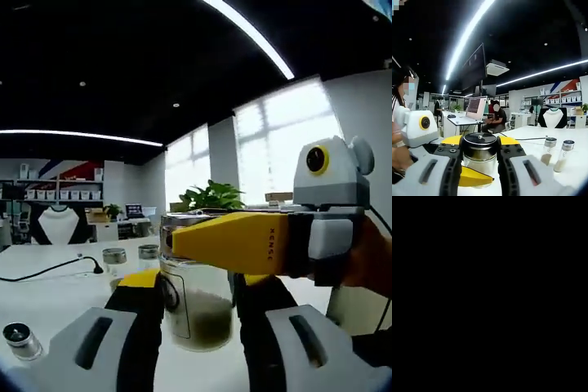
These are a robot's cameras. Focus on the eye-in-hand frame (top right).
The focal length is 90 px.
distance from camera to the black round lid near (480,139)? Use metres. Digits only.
0.097
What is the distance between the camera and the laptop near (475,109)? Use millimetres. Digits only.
918
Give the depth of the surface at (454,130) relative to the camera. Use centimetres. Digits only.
189.2
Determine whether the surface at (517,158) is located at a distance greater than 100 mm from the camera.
no
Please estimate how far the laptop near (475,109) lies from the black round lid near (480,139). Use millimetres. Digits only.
838
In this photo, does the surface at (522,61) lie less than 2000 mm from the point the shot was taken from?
no
